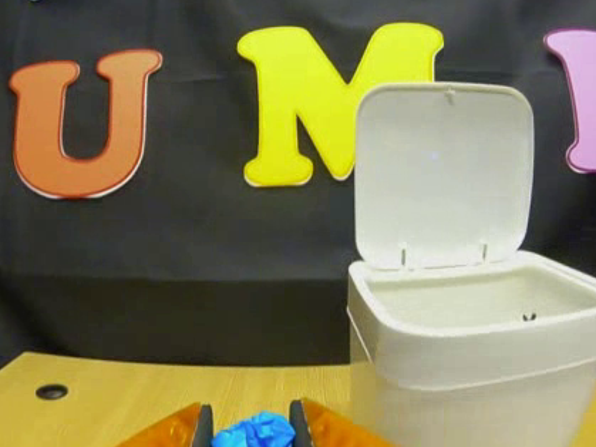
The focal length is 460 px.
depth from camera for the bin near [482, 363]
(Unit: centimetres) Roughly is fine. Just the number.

25

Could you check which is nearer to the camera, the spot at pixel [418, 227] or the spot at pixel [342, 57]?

spot at pixel [418, 227]

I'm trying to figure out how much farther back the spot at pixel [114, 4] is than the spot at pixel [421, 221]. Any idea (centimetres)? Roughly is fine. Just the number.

27

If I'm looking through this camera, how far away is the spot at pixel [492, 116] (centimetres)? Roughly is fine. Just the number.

42

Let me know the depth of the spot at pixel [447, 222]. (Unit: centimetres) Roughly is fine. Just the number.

45

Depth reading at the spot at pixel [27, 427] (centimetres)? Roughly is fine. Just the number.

49

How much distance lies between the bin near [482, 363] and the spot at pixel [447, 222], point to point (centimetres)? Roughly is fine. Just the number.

22

